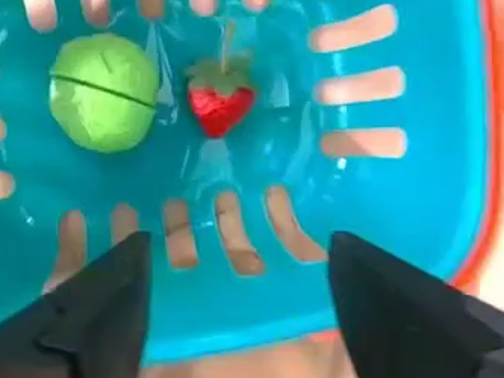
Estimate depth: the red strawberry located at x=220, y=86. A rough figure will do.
~24cm
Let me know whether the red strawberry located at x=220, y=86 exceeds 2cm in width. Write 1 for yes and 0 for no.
1
